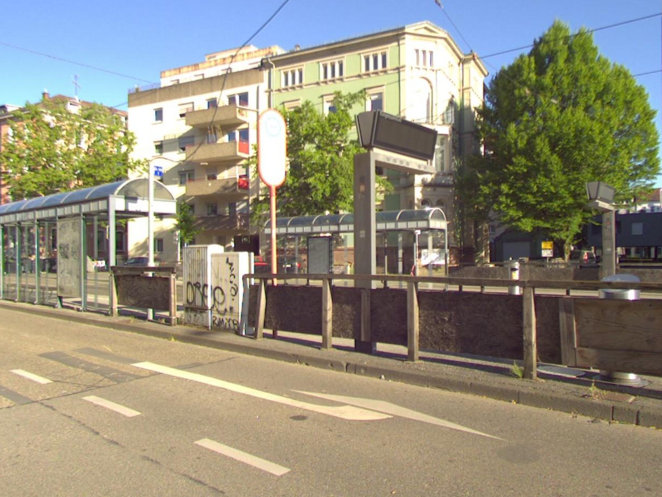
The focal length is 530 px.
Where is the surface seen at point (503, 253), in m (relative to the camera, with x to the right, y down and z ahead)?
(16.42, 0.42, 50.78)

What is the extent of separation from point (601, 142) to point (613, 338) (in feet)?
94.0

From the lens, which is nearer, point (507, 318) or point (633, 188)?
point (507, 318)

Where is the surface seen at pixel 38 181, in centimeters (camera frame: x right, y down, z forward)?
(-2193, -491, 3965)

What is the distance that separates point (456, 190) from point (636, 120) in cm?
1105

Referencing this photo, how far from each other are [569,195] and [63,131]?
134 feet

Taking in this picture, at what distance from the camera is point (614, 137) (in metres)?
32.7

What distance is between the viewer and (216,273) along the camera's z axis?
9.11 m

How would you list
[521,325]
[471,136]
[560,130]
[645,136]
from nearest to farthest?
[521,325], [560,130], [645,136], [471,136]

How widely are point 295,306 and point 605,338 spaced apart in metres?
4.20

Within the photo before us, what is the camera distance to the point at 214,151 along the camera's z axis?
41202mm

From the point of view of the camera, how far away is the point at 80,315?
1174 centimetres

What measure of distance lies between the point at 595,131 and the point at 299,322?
25439 millimetres

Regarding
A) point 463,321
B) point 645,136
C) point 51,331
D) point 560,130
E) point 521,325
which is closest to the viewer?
point 521,325

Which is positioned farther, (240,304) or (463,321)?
(240,304)

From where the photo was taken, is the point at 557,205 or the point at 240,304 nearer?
the point at 240,304

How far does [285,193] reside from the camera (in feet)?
109

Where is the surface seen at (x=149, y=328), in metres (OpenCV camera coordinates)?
(-3.26, 1.40, 9.52)

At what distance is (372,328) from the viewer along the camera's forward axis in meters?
6.92

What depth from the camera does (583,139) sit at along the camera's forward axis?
27957mm

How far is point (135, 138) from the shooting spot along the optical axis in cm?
4722

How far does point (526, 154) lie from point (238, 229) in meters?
21.2

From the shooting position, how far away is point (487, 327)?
19.4 feet
